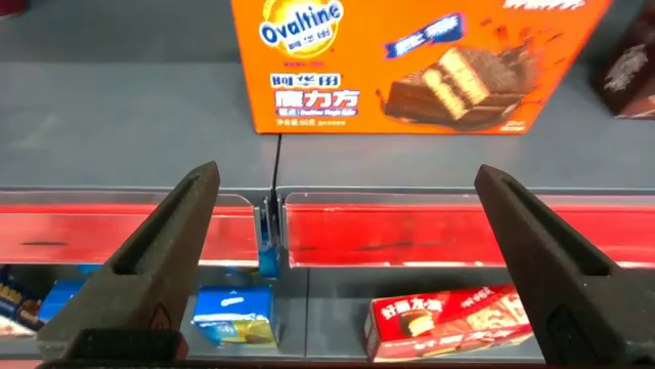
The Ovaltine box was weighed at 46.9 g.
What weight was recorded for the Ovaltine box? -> 46.9 g
Which has more distance from the camera: point (208, 71) or the orange box at (409, 62)? -> Point (208, 71), it's more distant.
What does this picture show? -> A gripper's two dark fingers are in front of grey store-style shelves with red edge strips, holding several packaged snack boxes.
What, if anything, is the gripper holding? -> The gripper isn't holding anything.
How far into the scene is point (248, 304), counting from the camera? -> Roughly 43.0 cm from the viewpoint.
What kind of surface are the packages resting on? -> They are resting on grey shelves, like those in a shop.
